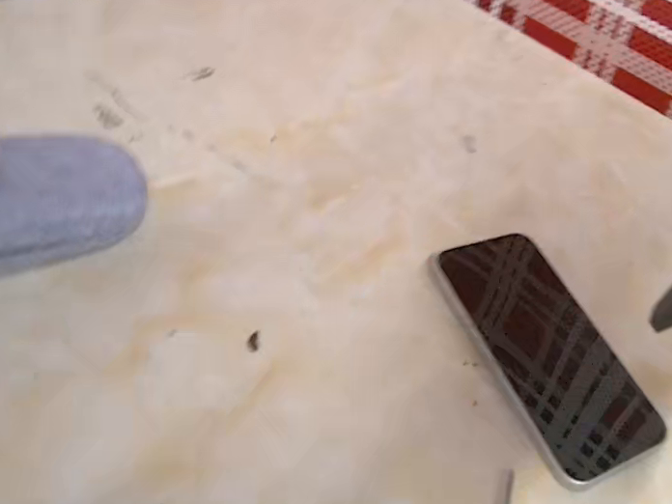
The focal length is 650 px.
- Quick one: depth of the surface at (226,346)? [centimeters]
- 33.0 centimeters.
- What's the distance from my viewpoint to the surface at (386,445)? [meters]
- 0.300 meters.
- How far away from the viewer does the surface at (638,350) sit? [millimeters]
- 353 millimeters.
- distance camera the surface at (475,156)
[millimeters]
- 464 millimeters.
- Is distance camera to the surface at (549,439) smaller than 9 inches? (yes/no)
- No.
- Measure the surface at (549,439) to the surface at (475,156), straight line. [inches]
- 8.7 inches.
